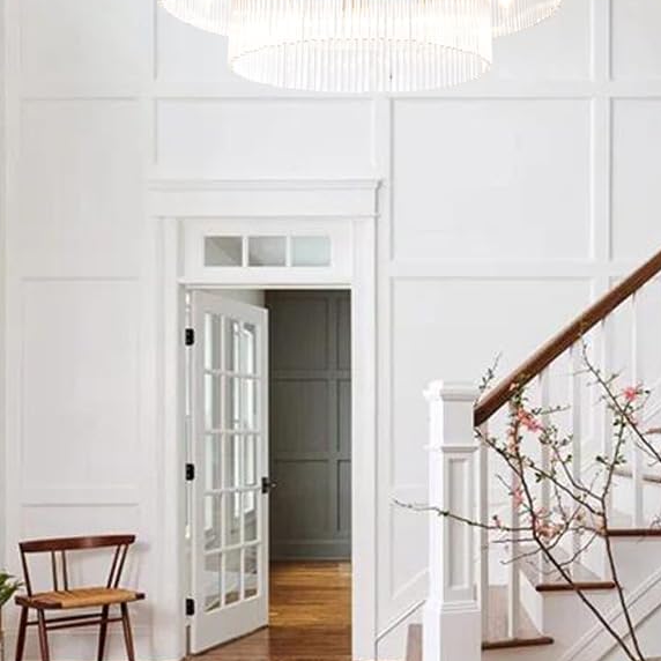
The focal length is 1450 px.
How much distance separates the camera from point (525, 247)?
24.3 feet

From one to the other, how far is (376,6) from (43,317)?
332 cm

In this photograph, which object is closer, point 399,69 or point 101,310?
point 399,69

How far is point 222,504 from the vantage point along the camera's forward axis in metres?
7.91

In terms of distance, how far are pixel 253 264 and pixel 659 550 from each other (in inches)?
114

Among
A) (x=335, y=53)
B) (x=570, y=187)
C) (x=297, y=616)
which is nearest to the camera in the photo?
(x=335, y=53)

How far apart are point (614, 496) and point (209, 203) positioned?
2533 millimetres

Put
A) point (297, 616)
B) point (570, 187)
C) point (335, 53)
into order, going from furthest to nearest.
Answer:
point (297, 616)
point (570, 187)
point (335, 53)

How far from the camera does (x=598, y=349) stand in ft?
22.4

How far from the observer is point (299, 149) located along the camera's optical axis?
294 inches

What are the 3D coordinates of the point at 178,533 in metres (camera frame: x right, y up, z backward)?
(-0.77, -1.03, -7.46)

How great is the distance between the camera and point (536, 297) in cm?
737

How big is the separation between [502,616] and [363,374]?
188 cm

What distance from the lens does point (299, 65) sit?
529 cm

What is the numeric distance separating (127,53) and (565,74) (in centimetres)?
227

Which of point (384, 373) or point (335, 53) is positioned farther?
point (384, 373)

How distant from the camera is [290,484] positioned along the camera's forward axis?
39.4 feet

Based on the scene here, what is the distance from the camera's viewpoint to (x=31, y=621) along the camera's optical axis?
7.14m

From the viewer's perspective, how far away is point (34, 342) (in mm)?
7505

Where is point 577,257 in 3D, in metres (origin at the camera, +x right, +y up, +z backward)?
(1.26, 0.37, -7.37)

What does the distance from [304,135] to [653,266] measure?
2509 mm

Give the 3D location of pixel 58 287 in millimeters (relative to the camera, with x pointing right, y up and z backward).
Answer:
(-1395, 224, -7511)
